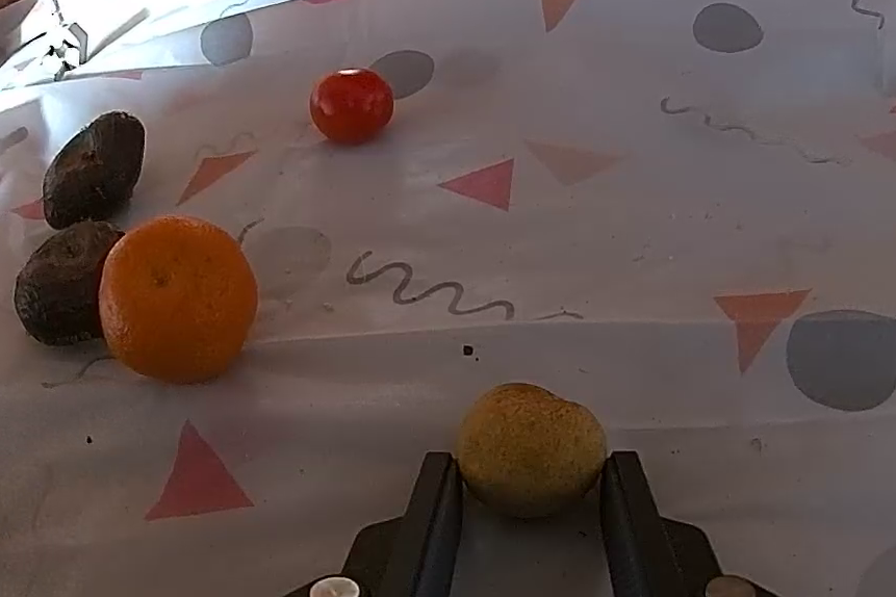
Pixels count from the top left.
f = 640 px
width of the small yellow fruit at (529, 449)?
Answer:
2.7 centimetres, roughly.
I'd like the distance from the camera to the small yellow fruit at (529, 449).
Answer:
11.1 centimetres.
